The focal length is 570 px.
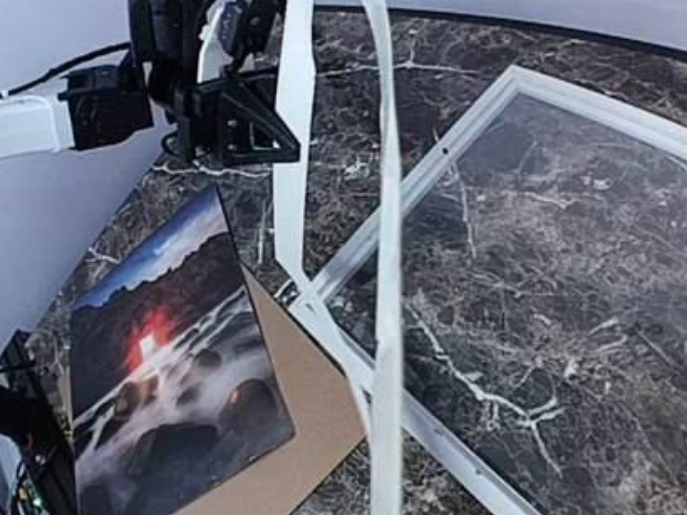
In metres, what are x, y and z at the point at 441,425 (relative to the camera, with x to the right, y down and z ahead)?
(0.072, 0.123, 0.405)

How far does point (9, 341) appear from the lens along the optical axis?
85.3 centimetres

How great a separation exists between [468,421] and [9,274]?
76.1 centimetres

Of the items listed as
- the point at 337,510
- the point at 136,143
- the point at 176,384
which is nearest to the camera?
the point at 337,510

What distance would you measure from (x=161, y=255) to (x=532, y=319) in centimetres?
48.3

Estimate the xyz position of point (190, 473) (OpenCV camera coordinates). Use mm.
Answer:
(-147, 203, 506)

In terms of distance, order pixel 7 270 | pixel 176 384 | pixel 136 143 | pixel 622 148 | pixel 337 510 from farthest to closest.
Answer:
pixel 136 143 > pixel 7 270 > pixel 176 384 > pixel 622 148 > pixel 337 510

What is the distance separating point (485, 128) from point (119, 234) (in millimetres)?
546

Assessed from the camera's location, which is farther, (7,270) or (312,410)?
(7,270)

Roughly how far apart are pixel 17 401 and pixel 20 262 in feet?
0.86

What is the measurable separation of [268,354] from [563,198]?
0.30 m

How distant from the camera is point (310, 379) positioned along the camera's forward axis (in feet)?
1.62

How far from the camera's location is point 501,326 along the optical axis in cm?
43.0

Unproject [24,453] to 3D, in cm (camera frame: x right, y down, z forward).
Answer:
(-42.9, 25.3, 65.5)

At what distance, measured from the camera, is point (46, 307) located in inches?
34.61

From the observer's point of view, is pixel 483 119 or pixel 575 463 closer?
pixel 575 463

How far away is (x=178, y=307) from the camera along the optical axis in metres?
0.64

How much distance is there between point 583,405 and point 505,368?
6.8 cm

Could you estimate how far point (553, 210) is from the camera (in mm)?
459

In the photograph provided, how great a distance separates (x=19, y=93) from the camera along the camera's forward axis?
45.1 cm

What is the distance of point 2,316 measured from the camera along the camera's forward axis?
2.727ft

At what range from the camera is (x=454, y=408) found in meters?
0.41

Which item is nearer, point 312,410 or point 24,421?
point 312,410
